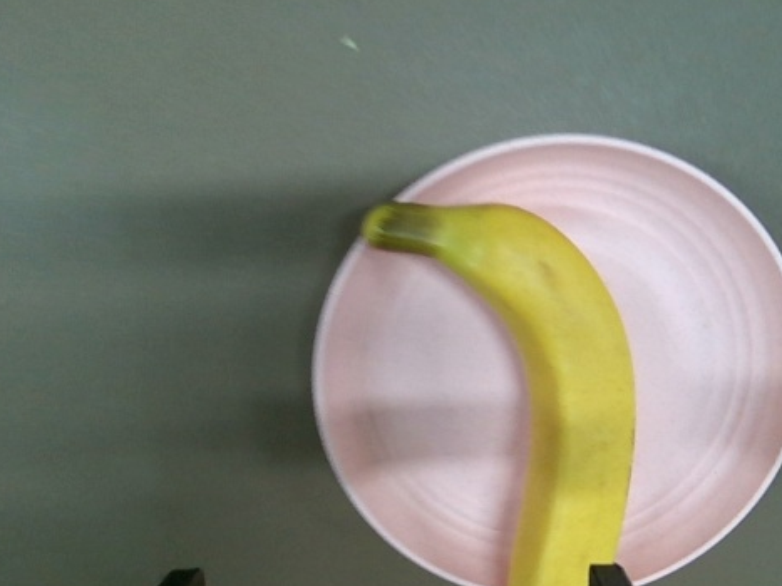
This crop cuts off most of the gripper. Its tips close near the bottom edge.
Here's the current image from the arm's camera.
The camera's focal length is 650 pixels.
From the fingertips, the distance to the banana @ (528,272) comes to 4.8 inches.
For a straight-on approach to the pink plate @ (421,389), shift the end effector 0.1 inches right and 1.0 inches up.
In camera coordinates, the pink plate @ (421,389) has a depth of 11.1 inches.
